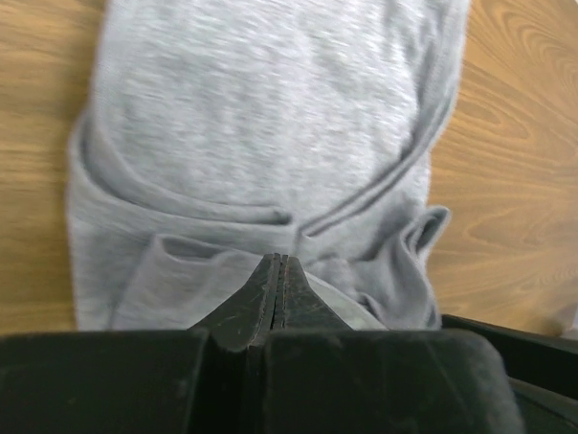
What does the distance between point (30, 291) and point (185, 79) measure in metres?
0.093

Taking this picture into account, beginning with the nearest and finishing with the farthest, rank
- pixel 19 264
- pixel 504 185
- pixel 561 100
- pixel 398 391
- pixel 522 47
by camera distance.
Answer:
1. pixel 398 391
2. pixel 19 264
3. pixel 522 47
4. pixel 504 185
5. pixel 561 100

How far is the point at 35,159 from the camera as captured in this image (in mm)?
124

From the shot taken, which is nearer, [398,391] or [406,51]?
[398,391]

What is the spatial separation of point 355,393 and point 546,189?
48.4 cm

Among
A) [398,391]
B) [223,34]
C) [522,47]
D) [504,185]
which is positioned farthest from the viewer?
[504,185]

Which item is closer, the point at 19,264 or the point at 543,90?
the point at 19,264

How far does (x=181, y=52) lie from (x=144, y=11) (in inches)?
0.66

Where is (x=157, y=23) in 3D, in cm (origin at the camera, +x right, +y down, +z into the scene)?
(-4.6, -6.8, 13.2)

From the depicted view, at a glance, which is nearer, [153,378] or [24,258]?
[153,378]

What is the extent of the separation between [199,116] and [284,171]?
0.162 ft

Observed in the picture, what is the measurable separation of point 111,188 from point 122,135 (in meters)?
0.019

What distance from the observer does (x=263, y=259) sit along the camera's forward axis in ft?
0.442

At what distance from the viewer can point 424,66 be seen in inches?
8.82

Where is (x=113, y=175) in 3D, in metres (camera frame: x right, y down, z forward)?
(-0.062, -0.014, 0.132)

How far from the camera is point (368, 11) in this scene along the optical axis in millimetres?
196

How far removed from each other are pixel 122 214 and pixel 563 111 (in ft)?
1.508

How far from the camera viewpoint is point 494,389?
1.19 inches

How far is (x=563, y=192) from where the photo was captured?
0.453m

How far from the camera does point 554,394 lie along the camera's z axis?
138 millimetres

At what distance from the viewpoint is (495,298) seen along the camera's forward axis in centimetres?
38.5

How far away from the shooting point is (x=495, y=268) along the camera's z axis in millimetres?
370

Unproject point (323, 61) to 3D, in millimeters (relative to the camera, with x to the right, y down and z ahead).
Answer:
(17, -76, 183)
